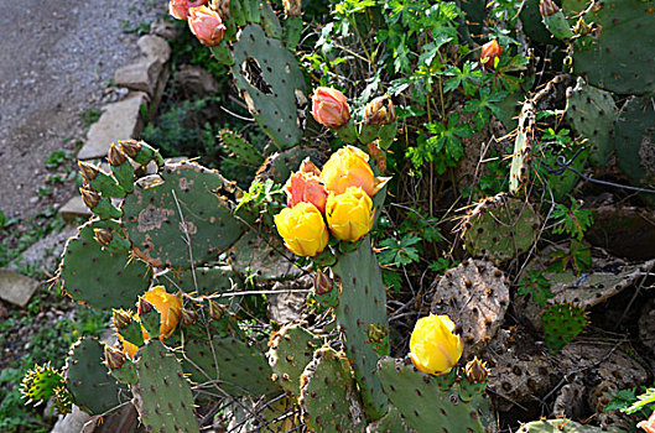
the cactus pad at (269, 84) real-world length: 22 centimeters
width across the cluster of yellow flowers: 15 centimeters
object width the cactus pad at (269, 84): 11 centimeters
farther one between the cactus pad at (269, 84) and the green cactus pad at (360, 319): The cactus pad
